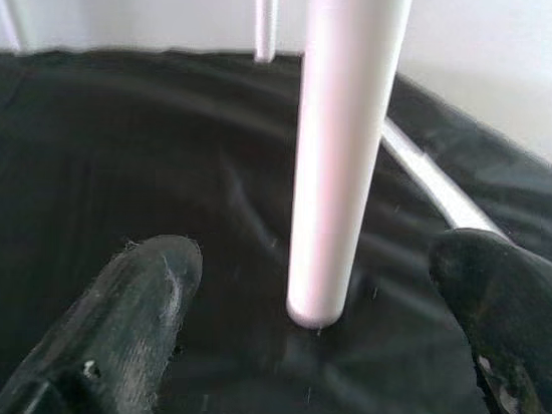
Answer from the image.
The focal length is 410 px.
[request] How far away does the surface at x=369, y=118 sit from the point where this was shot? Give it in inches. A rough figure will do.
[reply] around 5 in
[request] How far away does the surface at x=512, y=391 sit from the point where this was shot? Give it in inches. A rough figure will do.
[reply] around 3 in
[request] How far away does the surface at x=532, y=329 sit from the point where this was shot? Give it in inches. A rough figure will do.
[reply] around 3 in
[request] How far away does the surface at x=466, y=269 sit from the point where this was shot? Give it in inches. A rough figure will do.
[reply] around 3 in
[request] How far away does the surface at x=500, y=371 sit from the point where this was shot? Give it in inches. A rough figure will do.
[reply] around 3 in
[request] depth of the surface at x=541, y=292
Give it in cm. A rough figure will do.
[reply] around 7 cm
